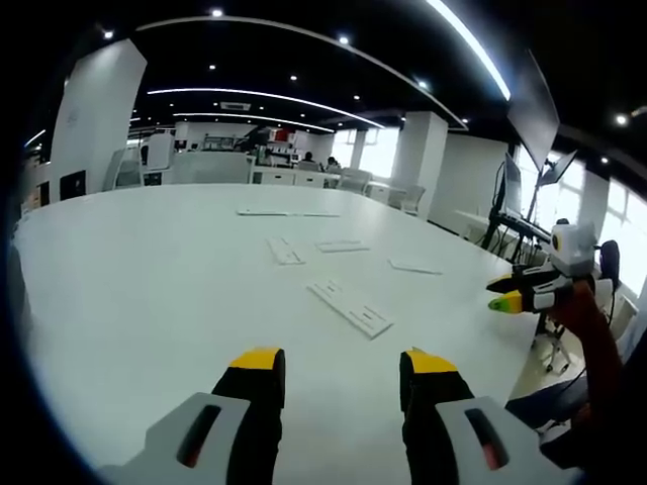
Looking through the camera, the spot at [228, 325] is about 6.7 inches away.
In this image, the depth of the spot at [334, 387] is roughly 5.4 inches.
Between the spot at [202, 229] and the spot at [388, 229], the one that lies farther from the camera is the spot at [388, 229].
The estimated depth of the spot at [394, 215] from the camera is 33.2 inches.
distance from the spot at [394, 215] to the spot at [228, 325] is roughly 30.6 inches
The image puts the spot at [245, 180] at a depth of 44.0 inches.
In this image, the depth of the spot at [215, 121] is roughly 198.3 inches.
